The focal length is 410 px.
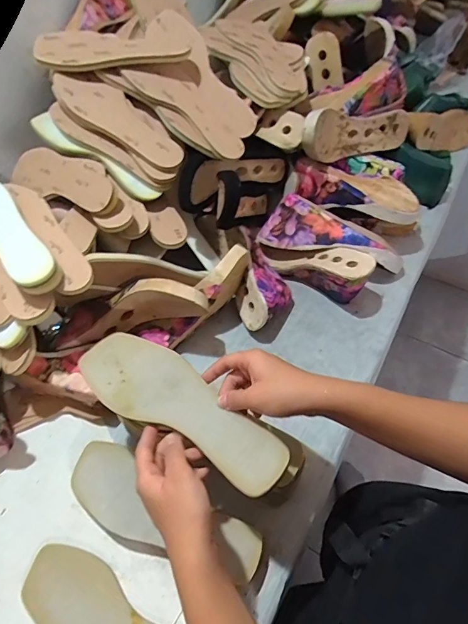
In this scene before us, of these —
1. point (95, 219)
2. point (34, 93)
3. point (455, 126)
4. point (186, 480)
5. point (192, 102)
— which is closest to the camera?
point (186, 480)

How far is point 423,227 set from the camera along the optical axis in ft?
2.50

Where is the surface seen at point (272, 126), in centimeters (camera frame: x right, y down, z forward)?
(6.6, -31.5, 69.7)

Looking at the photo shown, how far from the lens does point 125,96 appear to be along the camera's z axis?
632mm

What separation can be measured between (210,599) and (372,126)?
72.7cm

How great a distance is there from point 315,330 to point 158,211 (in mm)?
309

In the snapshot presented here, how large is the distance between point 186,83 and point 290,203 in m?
0.25

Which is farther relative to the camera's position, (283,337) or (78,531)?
(283,337)

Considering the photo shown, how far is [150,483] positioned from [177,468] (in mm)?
28

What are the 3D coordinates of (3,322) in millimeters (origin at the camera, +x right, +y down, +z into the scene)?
(-283, 13, 504)

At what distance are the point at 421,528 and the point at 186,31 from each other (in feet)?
2.46

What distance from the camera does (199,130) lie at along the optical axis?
62.6 cm

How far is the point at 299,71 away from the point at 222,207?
1.003 ft

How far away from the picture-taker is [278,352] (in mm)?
637

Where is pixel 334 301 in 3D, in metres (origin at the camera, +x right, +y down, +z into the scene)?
(0.168, -0.018, 0.681)

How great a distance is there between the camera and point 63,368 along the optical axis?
21.99 inches

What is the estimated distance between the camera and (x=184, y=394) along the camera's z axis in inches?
16.82

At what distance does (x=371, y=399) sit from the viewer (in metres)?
0.36

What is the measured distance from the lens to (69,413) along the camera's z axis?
586mm

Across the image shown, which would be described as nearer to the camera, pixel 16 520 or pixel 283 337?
pixel 16 520

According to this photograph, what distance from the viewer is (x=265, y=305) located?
607mm

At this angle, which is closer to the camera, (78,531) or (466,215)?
(78,531)

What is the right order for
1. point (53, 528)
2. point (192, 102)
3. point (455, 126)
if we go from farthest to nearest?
point (455, 126), point (192, 102), point (53, 528)
